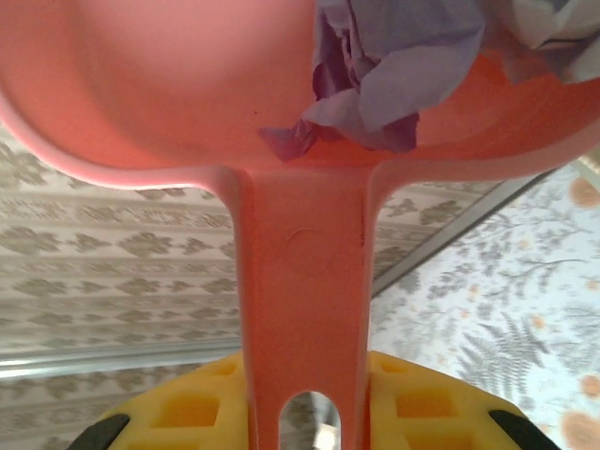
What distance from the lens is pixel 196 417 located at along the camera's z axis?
0.072 m

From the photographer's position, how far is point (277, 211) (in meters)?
0.070

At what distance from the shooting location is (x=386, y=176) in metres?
0.065

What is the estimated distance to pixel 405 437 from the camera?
6.0 cm

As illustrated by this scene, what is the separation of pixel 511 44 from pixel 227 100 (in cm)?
7.3

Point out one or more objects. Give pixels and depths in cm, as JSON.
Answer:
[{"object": "pink dustpan", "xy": [166, 82], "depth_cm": 10.2}, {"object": "paper scraps", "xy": [377, 63], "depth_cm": 9.2}]

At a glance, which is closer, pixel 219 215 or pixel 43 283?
pixel 219 215

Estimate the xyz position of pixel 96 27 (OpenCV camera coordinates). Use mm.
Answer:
(-53, -51, 96)

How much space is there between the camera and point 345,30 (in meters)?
0.092

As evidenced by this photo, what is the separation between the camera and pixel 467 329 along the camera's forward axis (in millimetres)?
537

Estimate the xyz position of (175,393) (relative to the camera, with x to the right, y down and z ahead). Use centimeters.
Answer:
(-2.4, 3.3, 7.2)

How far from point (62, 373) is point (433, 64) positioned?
991mm

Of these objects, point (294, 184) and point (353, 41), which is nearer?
point (294, 184)

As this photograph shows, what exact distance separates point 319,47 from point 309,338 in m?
0.071

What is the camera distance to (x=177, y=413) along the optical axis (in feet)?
0.234

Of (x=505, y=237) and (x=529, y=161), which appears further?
(x=505, y=237)

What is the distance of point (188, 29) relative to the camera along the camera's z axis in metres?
0.098

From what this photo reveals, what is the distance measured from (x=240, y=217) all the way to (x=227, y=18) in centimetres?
6.2
